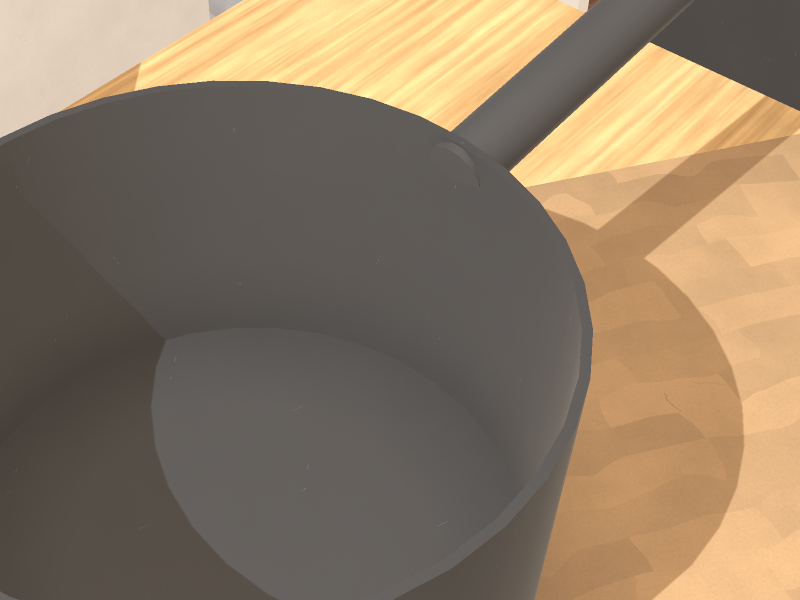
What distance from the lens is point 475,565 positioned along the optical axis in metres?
0.309

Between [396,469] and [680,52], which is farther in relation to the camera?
[680,52]

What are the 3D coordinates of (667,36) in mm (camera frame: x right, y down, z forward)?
(214, -211, 1052)

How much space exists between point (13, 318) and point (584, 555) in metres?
0.205

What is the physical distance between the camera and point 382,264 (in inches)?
18.10

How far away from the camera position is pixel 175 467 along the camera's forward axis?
1.483ft

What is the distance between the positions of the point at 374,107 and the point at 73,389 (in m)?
0.156

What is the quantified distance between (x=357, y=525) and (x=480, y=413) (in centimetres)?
6.1

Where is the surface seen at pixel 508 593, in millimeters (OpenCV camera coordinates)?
(28, 77, 345)

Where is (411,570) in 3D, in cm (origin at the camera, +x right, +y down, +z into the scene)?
(0.4, 8.8, 42.7)

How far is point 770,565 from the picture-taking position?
437mm

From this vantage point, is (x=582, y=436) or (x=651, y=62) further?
(x=651, y=62)

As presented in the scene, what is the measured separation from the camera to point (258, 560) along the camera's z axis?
428 millimetres

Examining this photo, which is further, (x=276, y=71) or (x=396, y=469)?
(x=276, y=71)

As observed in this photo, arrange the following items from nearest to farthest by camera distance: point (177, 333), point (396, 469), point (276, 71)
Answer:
point (396, 469), point (177, 333), point (276, 71)

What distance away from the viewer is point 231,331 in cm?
49.6

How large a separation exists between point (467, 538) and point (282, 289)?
0.116 metres

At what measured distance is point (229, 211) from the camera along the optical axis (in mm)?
457

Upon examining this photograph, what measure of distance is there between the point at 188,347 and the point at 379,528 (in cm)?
10.7

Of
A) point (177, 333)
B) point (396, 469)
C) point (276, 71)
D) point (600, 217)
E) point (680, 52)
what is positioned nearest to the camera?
point (396, 469)

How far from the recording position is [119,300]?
46.8 centimetres

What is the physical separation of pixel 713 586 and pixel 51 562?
0.707ft

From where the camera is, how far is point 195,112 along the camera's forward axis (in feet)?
1.394
